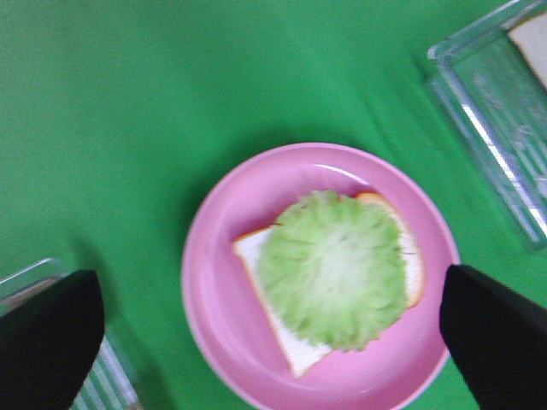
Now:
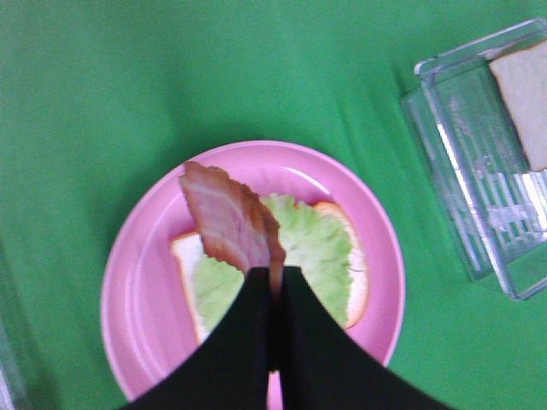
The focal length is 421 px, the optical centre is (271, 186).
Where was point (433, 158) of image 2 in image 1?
[468, 137]
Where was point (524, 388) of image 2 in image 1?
out of view
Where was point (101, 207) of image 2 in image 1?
[166, 220]
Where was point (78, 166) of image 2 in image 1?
[143, 186]
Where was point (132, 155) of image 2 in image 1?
[186, 171]
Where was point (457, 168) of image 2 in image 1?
[491, 144]
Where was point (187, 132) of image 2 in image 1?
[232, 144]
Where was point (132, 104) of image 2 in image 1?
[181, 126]
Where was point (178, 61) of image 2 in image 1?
[216, 81]
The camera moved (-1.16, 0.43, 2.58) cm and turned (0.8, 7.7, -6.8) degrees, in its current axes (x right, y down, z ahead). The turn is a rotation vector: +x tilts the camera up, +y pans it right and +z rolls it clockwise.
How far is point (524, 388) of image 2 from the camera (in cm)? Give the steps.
In image 1: out of view, so can't triangulate
Depth ≈ 36.9 cm
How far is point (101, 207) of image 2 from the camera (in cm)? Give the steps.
In image 1: (166, 220)
Lens distortion: small
With the camera's turn undone = (166, 220) rotated by (-0.8, -7.7, 6.8) degrees = (100, 211)
Shift in y = 211 - 207 = 4 px, too small to triangulate
Depth ≈ 29.1 cm
